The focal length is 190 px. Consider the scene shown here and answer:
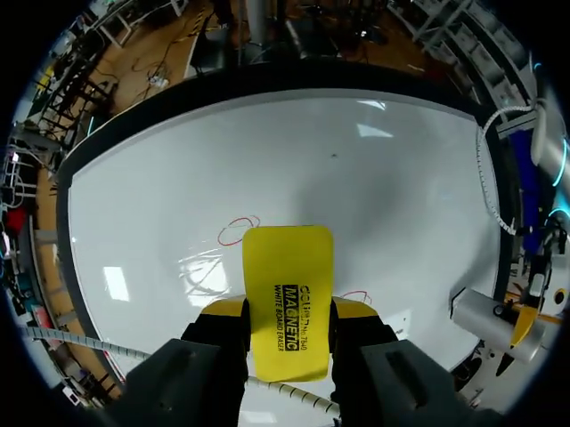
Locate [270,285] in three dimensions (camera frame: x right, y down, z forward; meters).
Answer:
(-0.010, 0.034, 0.090)

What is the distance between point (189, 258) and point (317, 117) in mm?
213

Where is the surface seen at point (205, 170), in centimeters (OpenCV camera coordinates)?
(-9.2, -5.2, 18.5)

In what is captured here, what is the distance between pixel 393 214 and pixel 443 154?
14.2 cm

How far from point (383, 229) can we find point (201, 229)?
19.9 cm

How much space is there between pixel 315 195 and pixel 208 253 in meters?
0.13

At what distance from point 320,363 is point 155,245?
0.689 feet

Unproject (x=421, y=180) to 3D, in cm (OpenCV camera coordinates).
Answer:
(17.0, -4.8, 19.5)

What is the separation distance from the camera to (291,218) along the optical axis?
18.8cm

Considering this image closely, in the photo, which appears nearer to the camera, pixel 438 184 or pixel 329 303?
pixel 329 303

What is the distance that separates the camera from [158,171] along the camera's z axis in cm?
18.3

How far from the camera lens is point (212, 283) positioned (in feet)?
0.61

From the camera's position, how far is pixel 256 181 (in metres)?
0.19

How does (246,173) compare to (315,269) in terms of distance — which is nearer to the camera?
(315,269)

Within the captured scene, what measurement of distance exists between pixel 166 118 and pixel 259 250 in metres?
0.23

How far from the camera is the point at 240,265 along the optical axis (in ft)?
0.61

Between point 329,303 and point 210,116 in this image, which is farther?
point 210,116

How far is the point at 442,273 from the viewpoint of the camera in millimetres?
196

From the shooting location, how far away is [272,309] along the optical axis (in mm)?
89

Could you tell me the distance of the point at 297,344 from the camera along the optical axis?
0.288 ft

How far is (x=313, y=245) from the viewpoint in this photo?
9.2 cm
